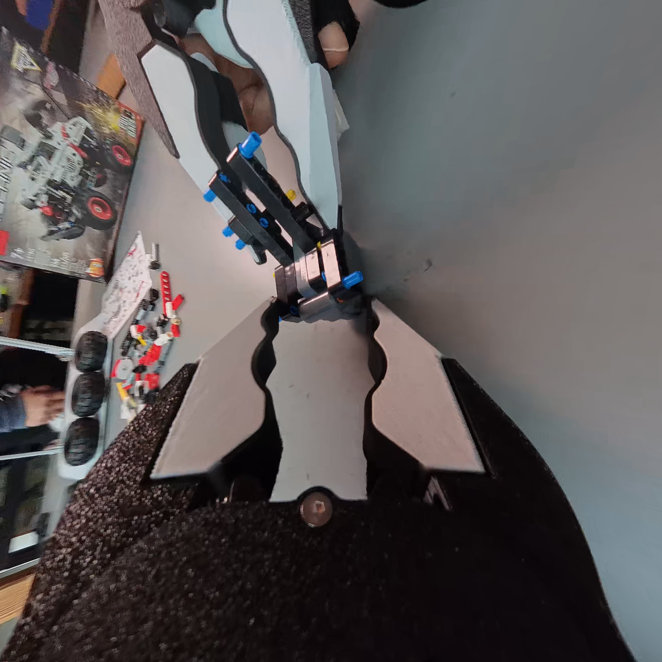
[request] Camera distance of the set box at (x=61, y=186)? Report lengths in centimeters. Tell me briefly.
[reply] Around 37.1 cm.
[request] how far the spot at (x=546, y=169) from the set box at (x=61, y=186)
Report lengths in centimeters. Tell me briefly.
[reply] 53.2 cm or so.
[request] Give me the direct distance from the spot at (x=290, y=325) to the spot at (x=314, y=365). Report lengths in centimeters. Tell me briefly.
[reply] About 3.5 cm apart.
[request] Depth-wise, the spot at (x=459, y=411) or the spot at (x=249, y=529): which comes first? Tell me briefly.
[reply] The spot at (x=249, y=529), by the look of it.
[request] What's the distance to the spot at (x=290, y=325) from the camera position? Report lengths in centimeters. Tell me briefly.
[reply] 19.0 cm, roughly.
